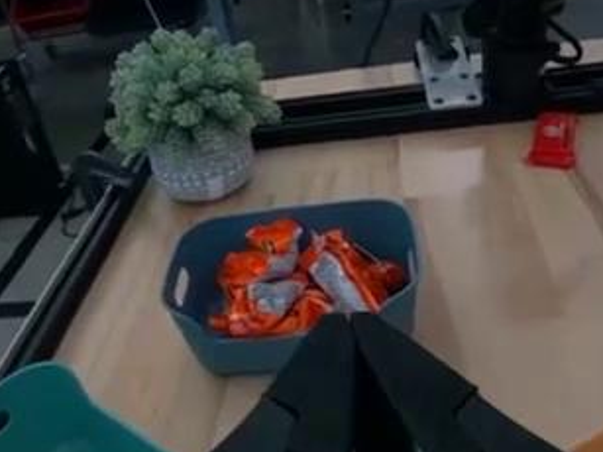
- 40 cm — is the spot at <124, 209> closer than that to the camera?
- No
- From the camera, how far is the spot at <264, 264>?
- Roughly 39.5 cm
- Let me know the depth of the spot at <450, 451>.
- Roughly 6.2 cm
- What is the distance between the camera and the spot at <584, 325>?
- Roughly 38.6 cm
